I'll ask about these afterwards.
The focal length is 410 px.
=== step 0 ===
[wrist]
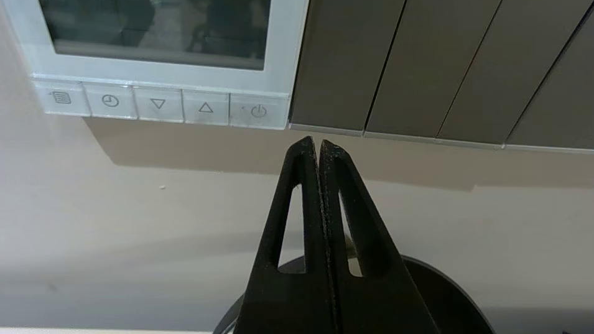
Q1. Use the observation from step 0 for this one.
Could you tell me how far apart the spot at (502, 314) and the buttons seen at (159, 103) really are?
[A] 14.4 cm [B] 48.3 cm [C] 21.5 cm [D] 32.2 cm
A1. D

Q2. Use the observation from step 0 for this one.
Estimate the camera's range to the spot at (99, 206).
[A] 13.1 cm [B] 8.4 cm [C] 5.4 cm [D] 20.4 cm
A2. D

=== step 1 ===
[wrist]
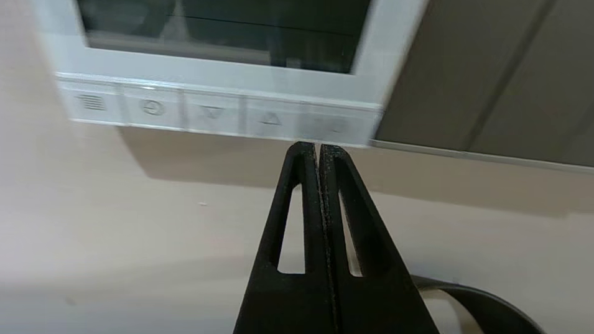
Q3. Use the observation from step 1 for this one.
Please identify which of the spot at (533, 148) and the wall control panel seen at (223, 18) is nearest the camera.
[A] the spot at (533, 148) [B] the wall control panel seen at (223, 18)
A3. B

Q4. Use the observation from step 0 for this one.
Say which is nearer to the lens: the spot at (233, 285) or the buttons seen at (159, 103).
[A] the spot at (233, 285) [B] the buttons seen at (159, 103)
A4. B

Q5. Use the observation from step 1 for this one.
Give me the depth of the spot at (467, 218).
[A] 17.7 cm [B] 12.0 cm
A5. A

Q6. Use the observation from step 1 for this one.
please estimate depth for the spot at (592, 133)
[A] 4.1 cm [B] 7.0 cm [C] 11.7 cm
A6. C

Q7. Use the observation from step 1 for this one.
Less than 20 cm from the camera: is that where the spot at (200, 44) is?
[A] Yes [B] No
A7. A

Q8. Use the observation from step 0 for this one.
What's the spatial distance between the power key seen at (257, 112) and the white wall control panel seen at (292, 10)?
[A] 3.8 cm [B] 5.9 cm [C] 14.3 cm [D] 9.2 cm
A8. A

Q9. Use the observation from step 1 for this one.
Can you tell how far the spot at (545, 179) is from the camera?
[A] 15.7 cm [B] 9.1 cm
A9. A

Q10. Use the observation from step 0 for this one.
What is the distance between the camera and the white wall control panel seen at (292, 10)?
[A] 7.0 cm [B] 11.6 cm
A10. B

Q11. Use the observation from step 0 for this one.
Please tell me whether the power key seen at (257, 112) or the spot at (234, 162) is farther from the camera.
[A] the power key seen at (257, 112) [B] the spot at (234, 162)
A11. B

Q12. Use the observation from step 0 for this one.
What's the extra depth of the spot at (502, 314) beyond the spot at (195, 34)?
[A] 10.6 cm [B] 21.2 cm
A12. B

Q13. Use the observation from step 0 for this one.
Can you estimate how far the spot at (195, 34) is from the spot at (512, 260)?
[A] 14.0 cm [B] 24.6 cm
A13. B

